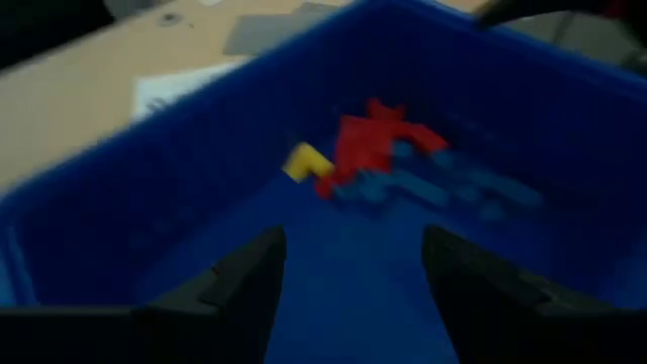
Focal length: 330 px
For a narrow frame that holds only half the photo, left or right, which half should go in so the part of the blue bin at x=119, y=222 is excluded? Answer: right
With a left-right mirroring error, which side of the gripper would the yellow block at x=306, y=162 show up on in the camera image, left or right? Answer: right
